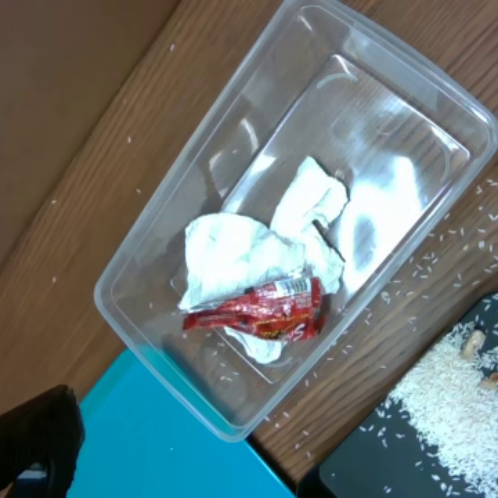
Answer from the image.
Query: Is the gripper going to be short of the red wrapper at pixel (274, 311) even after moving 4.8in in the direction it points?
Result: Yes.
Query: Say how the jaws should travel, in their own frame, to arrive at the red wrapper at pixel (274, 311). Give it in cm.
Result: Left by 2cm, then down by 16cm, then forward by 28cm.
